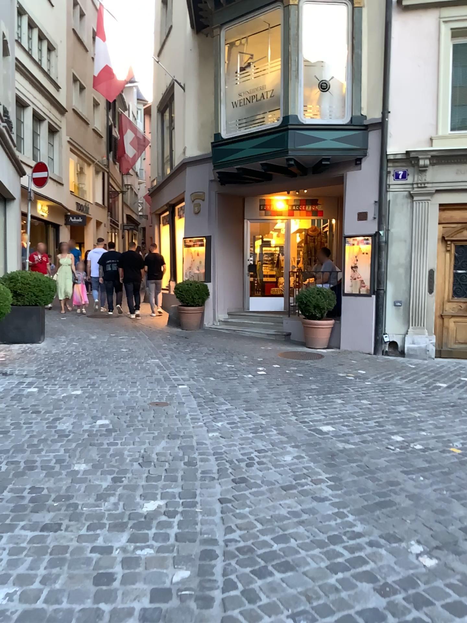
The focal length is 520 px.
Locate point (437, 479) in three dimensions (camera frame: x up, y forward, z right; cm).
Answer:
(-110, 325, 129)

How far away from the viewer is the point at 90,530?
2.51 m

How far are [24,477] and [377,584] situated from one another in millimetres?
2095

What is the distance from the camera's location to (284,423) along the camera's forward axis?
14.4 feet

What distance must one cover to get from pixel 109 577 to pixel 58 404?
2.73 m

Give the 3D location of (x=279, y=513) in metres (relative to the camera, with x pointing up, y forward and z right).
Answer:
(-1.10, 2.72, 0.25)

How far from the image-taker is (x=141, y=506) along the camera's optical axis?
279cm

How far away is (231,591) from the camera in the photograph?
2070 mm

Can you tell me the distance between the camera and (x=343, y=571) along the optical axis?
7.24ft

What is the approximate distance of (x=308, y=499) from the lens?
2912 millimetres

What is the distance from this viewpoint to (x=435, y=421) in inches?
180

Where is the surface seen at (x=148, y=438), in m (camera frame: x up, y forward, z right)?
(-1.01, 3.91, -0.63)

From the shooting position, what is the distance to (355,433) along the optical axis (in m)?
4.16

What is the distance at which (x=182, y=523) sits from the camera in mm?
2609

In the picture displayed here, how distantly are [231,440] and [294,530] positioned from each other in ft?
4.58
